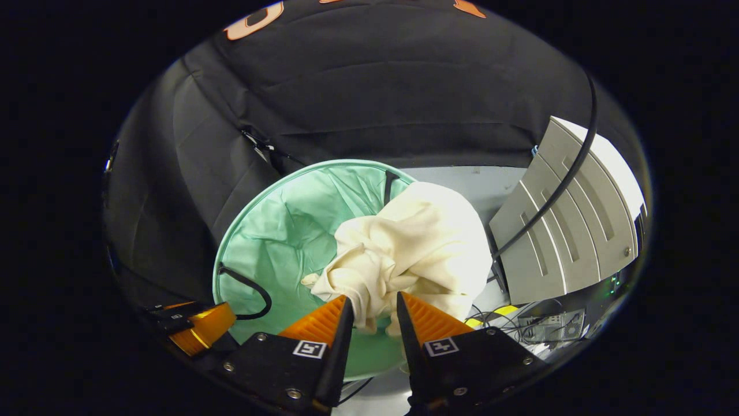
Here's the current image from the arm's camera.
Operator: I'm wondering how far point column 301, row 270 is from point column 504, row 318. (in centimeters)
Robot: 77.2 cm
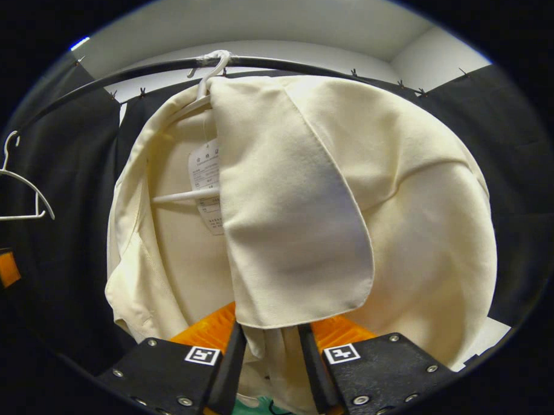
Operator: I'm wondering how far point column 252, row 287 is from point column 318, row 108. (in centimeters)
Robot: 11.3 cm
